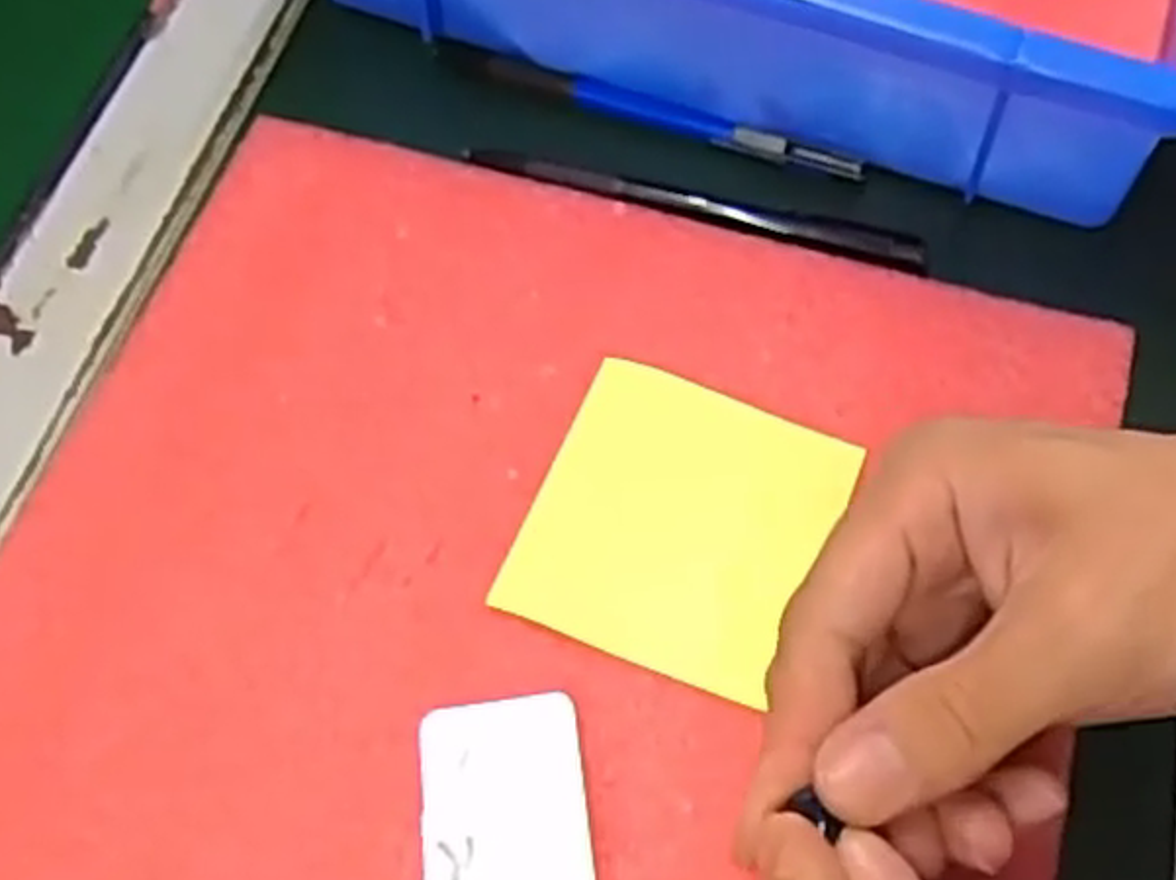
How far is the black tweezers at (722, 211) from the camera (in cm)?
41.0
